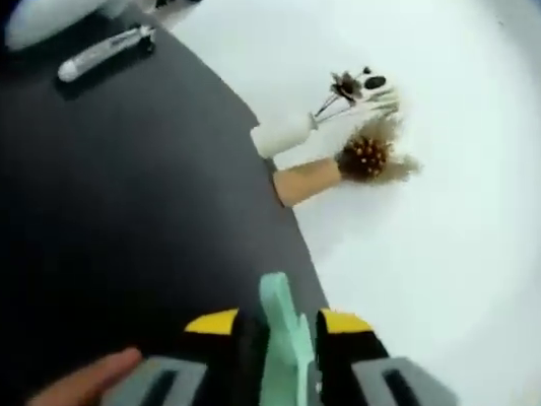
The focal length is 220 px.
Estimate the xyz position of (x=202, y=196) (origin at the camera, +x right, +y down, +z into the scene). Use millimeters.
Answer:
(-52, -5, 157)

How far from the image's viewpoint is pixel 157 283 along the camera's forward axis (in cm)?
8.4

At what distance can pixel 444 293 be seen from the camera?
518mm

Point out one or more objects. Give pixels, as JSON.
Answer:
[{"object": "white tabletop", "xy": [473, 218]}, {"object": "thin mint-green handle", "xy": [285, 370]}]

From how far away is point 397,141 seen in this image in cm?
51.0

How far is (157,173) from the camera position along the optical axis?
0.113m

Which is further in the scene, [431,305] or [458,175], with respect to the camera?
[431,305]

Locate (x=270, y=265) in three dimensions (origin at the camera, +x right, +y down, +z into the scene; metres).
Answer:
(0.000, 0.074, 0.247)

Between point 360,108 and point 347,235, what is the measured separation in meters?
0.353

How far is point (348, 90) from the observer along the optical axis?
0.327 meters

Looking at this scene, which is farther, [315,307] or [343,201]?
[343,201]

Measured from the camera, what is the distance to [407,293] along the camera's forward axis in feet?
1.803

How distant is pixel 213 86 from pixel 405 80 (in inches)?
22.38

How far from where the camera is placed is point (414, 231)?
0.528m

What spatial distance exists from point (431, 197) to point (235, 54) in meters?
0.762

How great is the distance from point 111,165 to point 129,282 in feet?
0.175

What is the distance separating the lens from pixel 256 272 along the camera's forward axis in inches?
7.90
